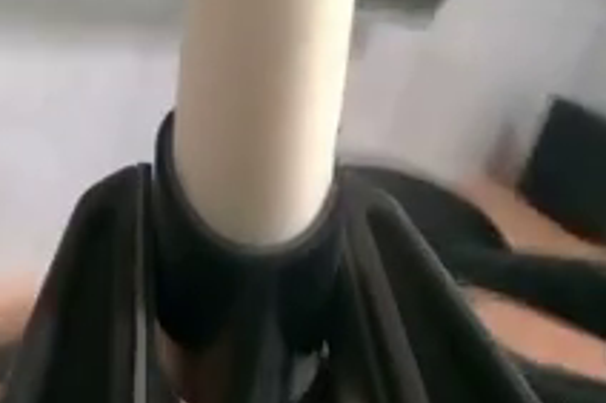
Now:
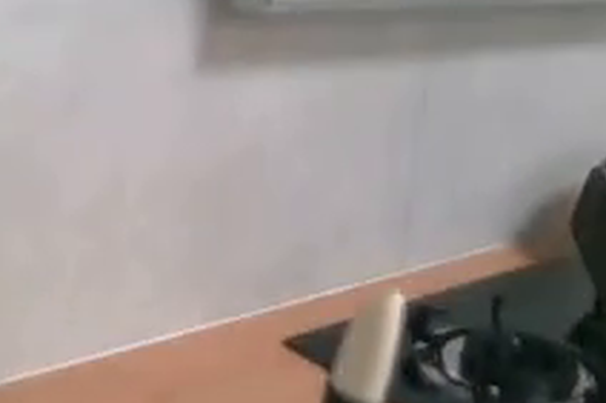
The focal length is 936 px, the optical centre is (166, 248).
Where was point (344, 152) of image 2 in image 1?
[39, 146]
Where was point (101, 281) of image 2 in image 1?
out of view
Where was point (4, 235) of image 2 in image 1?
out of view
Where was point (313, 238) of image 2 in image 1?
out of view
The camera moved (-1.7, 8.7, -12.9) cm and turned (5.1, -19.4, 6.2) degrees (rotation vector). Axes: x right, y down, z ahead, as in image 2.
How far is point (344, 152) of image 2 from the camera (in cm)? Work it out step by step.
In image 1: (39, 146)
Lens distortion: small
With the camera's turn undone = (39, 146) rotated by (-5.1, 19.4, -6.2) degrees = (353, 227)
Shift in y = 227 - 152 = 75 px
Pixels from centre = 227 - 248 = -21 px
Depth = (focal length * move down - pixels from centre * move ahead) / shift = (936 * 8.7 - (-21) * (-12.9)) / 75 = (8143.2 - 270.9) / 75 = 7872.3 / 75 = 105.0 cm
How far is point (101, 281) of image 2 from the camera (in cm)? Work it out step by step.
In image 1: out of view, so can't triangulate
Depth by eye ≈ 89.9 cm
